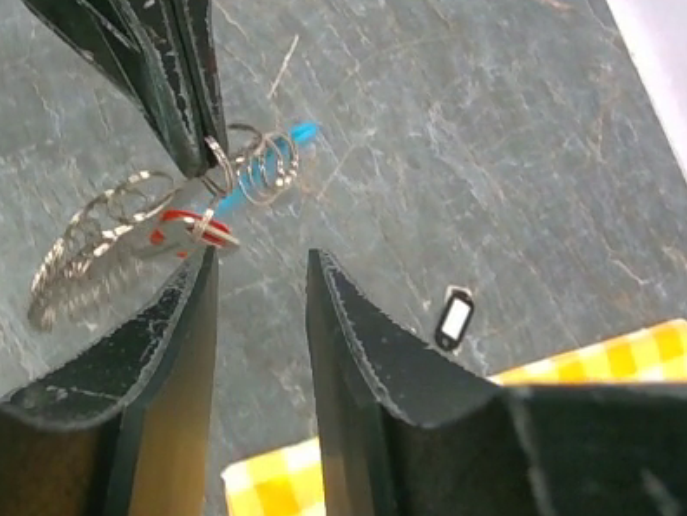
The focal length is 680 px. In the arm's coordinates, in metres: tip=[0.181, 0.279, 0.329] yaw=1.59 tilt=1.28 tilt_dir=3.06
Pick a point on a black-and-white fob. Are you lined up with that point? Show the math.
Black-and-white fob: at (457, 317)
Spot straight below the gripper: (101, 387)
Gap right in the image ≈ 0.261 m
Gap up in the image ≈ 0.058 m
Image right, in the arm's axes = (cos(yaw), sin(yaw)) = (cos(1.59), sin(1.59)) = (-0.019, 1.000)
Image up, in the arm's axes = (-sin(yaw), cos(yaw)) = (-1.000, -0.019)
Move = gap right × image right + gap up × image up = 0.261 × (-0.019, 1.000) + 0.058 × (-1.000, -0.019) = (-0.063, 0.260) m
New position = tip + move = (0.181, 0.279) + (-0.063, 0.260) = (0.118, 0.539) m
Length of the move = √((-0.063)² + 0.260²) = 0.268 m
Lined up (within 0.02 m)? 0.268 ≥ 0.02, so no
